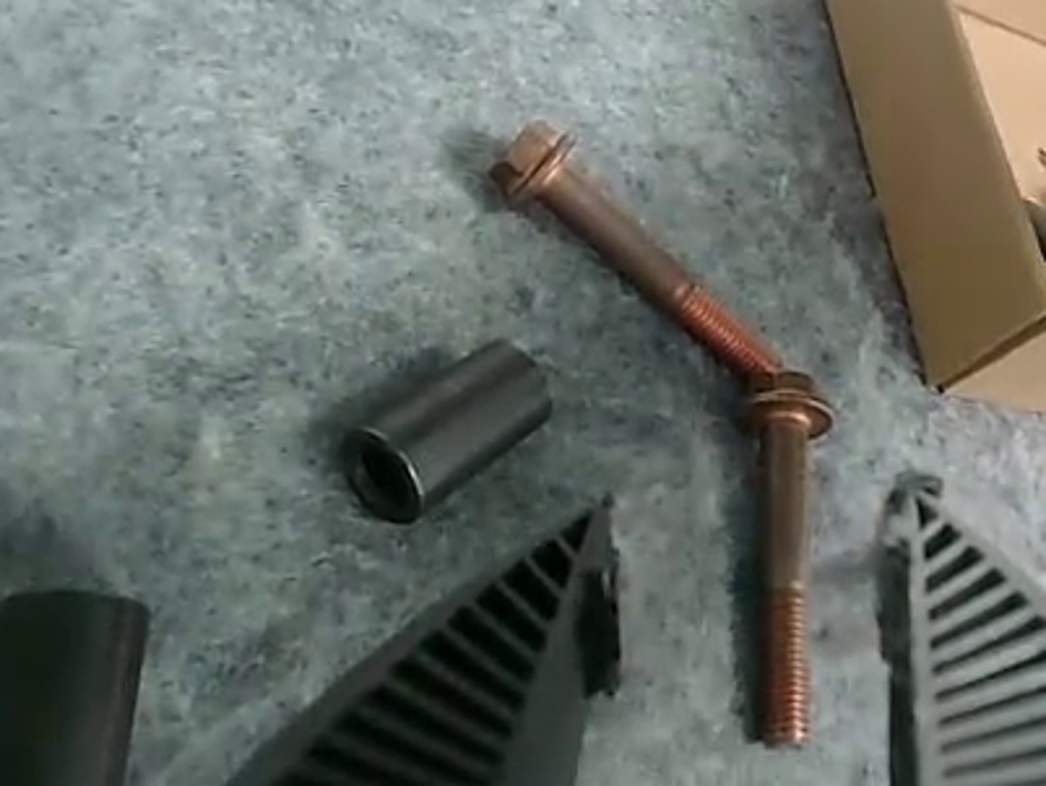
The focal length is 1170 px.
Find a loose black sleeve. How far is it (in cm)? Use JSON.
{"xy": [451, 430], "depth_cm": 18.6}
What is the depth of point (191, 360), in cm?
18.3
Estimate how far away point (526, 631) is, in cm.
11.5
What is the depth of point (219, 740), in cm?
15.9
